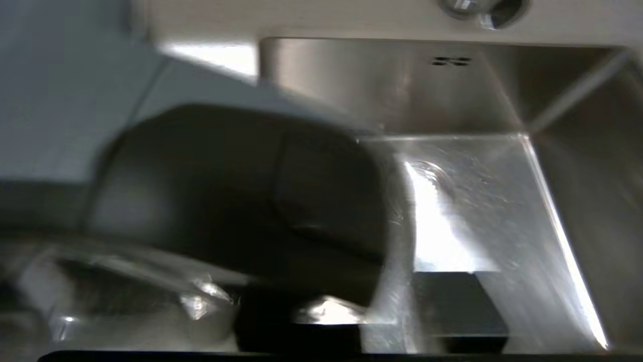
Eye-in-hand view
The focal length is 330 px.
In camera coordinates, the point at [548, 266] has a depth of four hundred ninety-three millimetres.
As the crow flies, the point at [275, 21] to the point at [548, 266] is five hundred thirteen millimetres.
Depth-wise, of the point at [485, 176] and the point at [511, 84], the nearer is the point at [511, 84].
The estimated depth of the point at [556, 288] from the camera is four hundred eighty-three millimetres.
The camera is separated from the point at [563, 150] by five hundred four millimetres.
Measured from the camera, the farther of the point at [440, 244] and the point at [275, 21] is the point at [440, 244].
